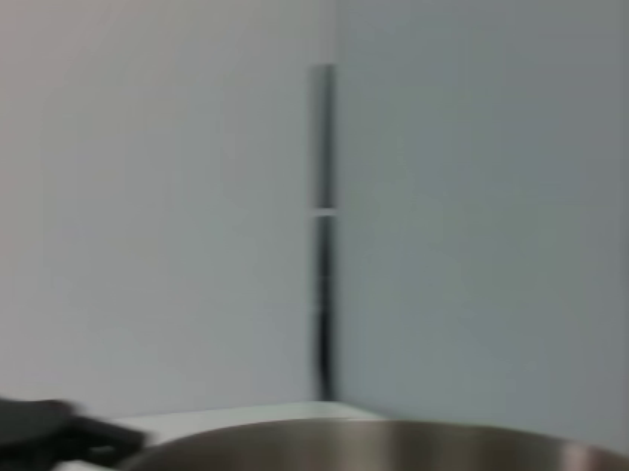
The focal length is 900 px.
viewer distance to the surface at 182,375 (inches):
37.6
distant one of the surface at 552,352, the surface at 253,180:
surface at 253,180
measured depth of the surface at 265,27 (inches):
38.6
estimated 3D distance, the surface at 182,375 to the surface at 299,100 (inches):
12.9
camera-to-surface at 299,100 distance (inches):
39.6
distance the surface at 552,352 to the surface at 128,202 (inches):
17.3
